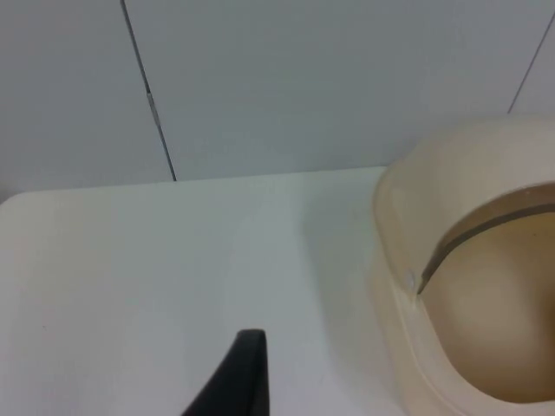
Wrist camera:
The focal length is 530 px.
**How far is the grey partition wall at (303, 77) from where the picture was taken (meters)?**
0.547 meters

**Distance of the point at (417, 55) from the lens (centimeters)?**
54.1 centimeters

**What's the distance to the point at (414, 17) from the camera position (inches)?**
19.8 inches

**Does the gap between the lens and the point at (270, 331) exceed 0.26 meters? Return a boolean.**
true

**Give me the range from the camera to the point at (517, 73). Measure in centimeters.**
57.9 centimeters

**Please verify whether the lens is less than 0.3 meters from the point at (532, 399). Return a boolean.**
false

